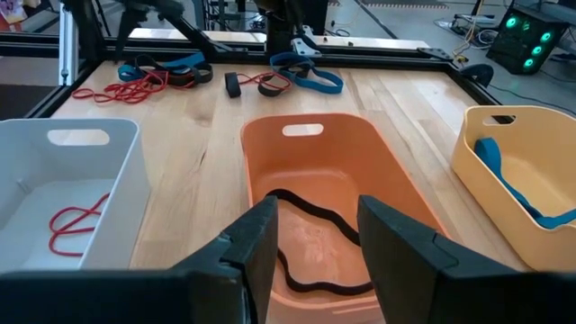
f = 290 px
The yellow basket at <535, 139> or the red-orange plastic tub at <320, 156> — which is the hand nearer to?
The red-orange plastic tub is the closer one.

